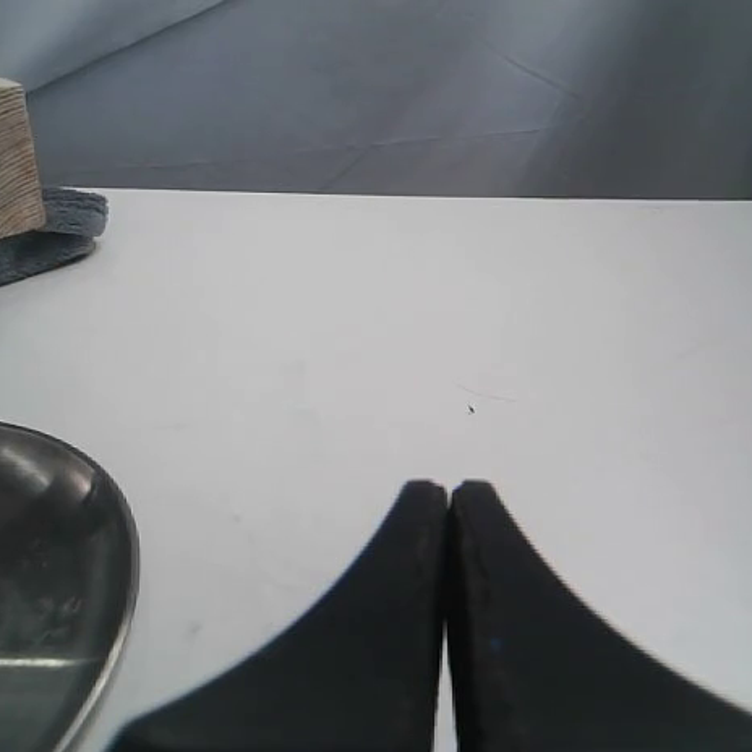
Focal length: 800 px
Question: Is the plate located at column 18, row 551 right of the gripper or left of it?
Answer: Left, that's it.

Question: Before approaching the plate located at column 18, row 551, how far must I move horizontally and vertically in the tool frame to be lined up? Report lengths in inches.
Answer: It's 6.7 in to the left and 4.5 in down.

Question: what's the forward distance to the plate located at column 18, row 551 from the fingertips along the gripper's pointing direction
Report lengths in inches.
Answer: About 7.1 in along the axis.

